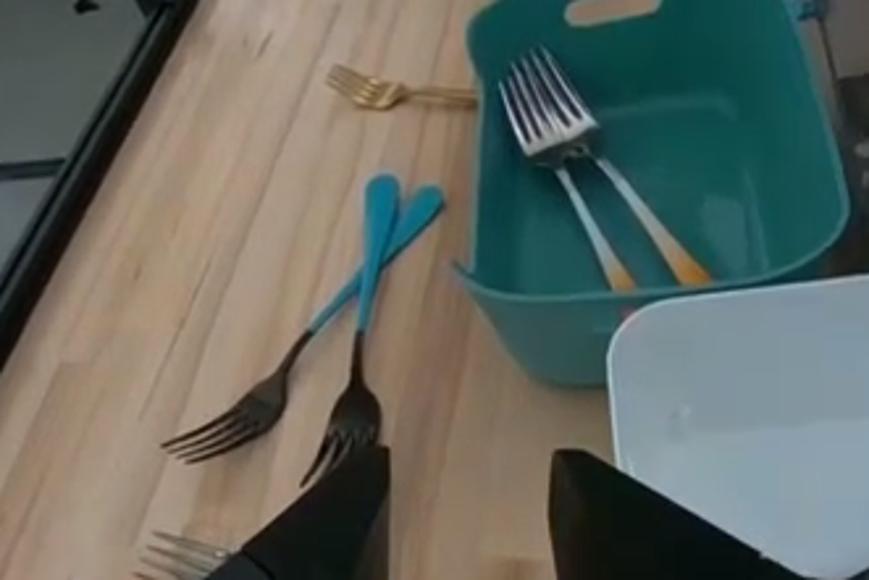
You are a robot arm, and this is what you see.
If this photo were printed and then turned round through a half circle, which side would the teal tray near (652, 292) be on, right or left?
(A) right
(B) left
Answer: (B)
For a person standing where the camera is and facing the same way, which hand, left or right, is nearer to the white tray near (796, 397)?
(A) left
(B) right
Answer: (B)
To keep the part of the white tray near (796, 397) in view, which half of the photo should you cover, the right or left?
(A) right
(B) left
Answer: (B)
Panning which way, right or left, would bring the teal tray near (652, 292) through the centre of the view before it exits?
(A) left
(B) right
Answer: (B)
